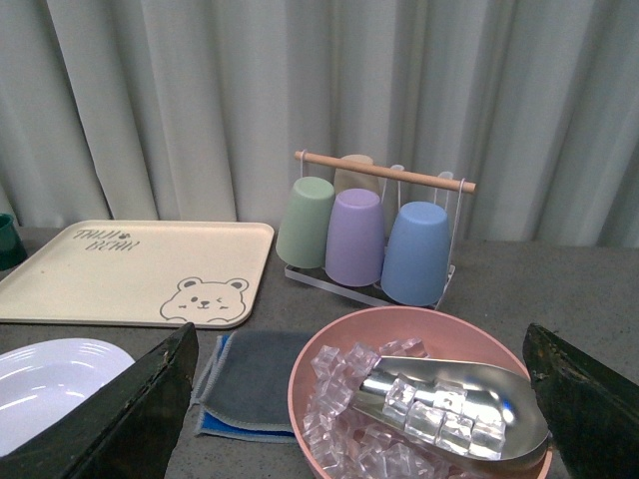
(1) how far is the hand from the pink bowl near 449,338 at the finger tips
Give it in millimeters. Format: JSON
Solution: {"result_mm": 314}
